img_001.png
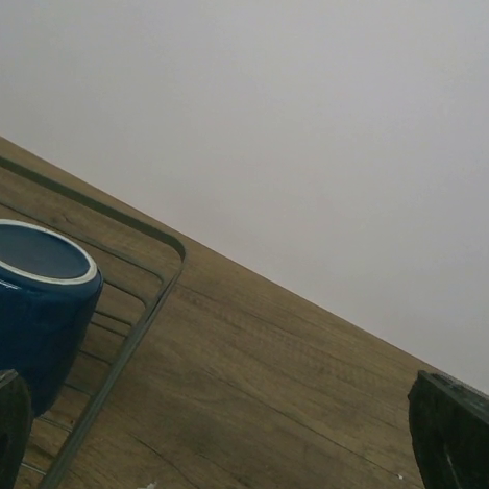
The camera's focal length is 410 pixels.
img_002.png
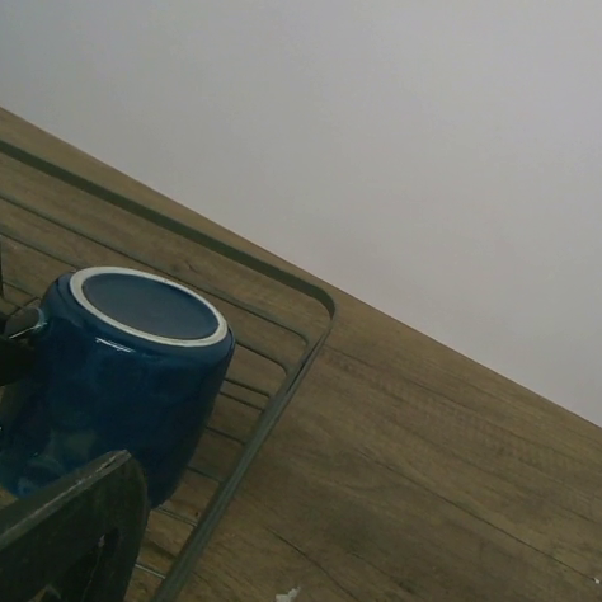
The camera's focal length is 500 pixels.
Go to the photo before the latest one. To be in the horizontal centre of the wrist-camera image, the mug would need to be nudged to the right.
